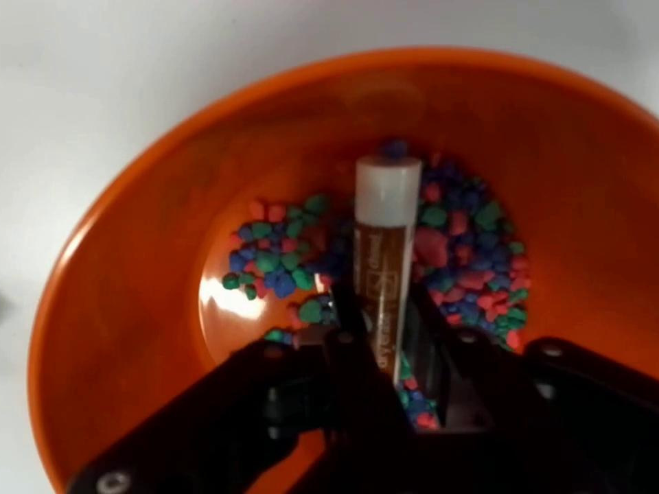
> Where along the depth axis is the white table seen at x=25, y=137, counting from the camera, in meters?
~0.15 meters
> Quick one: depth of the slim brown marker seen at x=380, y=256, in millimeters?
~148 millimeters
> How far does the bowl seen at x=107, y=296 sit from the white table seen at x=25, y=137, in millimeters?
~64 millimeters
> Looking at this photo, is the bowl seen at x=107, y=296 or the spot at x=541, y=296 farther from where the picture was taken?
the spot at x=541, y=296
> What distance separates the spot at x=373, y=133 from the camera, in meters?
~0.15 meters
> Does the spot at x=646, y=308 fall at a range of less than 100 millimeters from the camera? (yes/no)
no
